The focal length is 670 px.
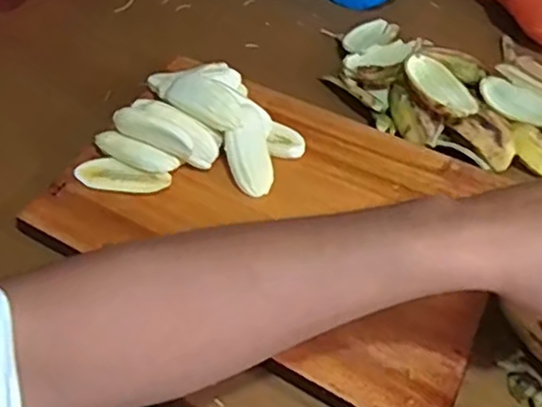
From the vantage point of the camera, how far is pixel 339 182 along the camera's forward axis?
23.34 inches

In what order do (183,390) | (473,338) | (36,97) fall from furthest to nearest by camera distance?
(36,97), (473,338), (183,390)

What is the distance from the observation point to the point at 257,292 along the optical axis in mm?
342

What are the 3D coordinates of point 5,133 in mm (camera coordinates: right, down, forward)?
(-289, -76, 702)

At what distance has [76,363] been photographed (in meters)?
0.319

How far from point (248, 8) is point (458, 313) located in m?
0.436

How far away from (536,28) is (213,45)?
0.356 meters

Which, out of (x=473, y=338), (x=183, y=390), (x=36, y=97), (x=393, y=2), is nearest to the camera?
(x=183, y=390)

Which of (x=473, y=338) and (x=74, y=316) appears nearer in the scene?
(x=74, y=316)

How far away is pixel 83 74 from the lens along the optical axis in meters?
0.740

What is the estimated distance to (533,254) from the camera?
0.363m

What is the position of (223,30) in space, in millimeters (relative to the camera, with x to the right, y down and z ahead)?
(-57, -204, 771)

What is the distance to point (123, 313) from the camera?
1.054 ft

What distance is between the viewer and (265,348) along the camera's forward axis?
1.179ft

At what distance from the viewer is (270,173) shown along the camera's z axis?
58.0 cm

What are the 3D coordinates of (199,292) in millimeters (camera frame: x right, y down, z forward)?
(-36, 43, 333)

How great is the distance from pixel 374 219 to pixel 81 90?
47.5 centimetres

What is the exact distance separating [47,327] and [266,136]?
1.044 ft

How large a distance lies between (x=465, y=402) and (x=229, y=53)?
44.0cm

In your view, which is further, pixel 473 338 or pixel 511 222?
pixel 473 338

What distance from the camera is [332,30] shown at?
0.772m

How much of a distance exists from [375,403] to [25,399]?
0.246 metres

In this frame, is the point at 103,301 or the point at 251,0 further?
the point at 251,0
